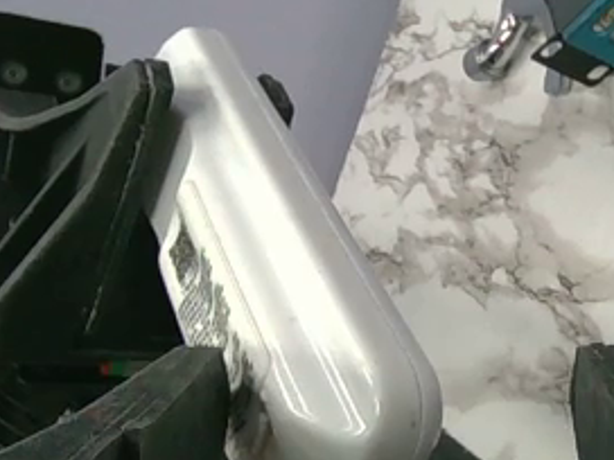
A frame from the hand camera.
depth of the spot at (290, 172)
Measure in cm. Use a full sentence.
The spot at (290, 172) sits 16.9 cm from the camera.
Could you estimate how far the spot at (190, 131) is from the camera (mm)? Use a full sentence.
From where the picture was taken, the spot at (190, 131) is about 192 mm away.
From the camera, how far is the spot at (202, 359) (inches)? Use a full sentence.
The distance between the lens and the spot at (202, 359) is 5.6 in.
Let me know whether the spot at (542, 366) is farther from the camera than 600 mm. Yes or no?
no
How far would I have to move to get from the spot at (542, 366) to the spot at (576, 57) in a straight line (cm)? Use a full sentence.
Measured in 3D, the distance from the spot at (542, 366) to the spot at (576, 57) is 15.1 cm.
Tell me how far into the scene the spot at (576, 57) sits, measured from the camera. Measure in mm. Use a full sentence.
Along the camera's viewing axis, the spot at (576, 57) is 417 mm out.
